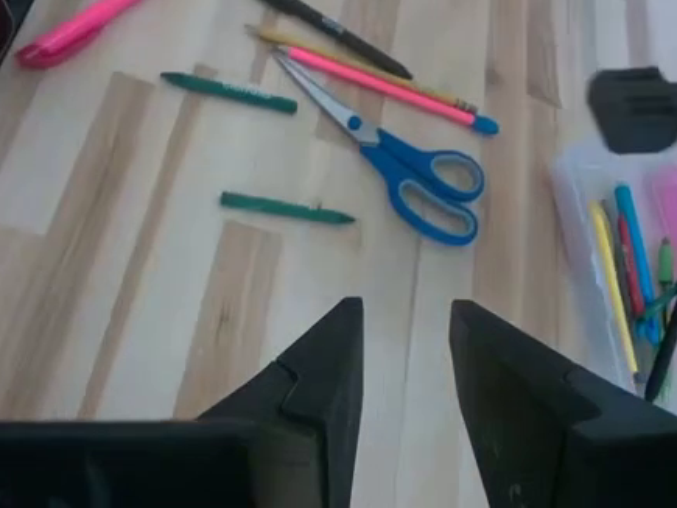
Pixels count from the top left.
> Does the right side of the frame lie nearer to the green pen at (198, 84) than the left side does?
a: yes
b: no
b
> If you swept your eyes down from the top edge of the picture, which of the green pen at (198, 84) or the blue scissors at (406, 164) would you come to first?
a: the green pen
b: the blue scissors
a
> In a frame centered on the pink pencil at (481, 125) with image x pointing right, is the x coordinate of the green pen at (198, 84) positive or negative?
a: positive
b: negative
b
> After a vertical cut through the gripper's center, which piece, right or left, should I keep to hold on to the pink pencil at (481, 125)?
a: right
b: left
a
